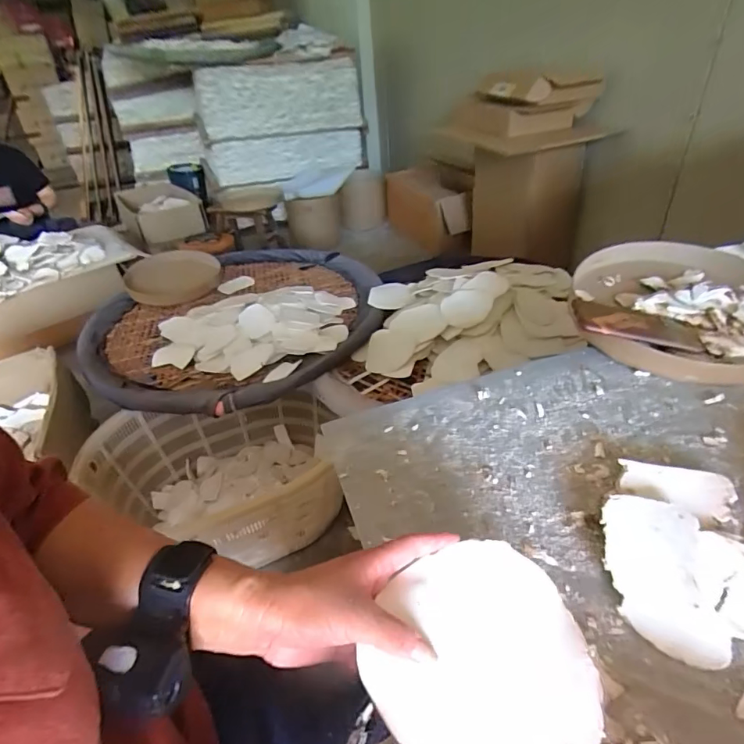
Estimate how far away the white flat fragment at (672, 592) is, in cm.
37.8
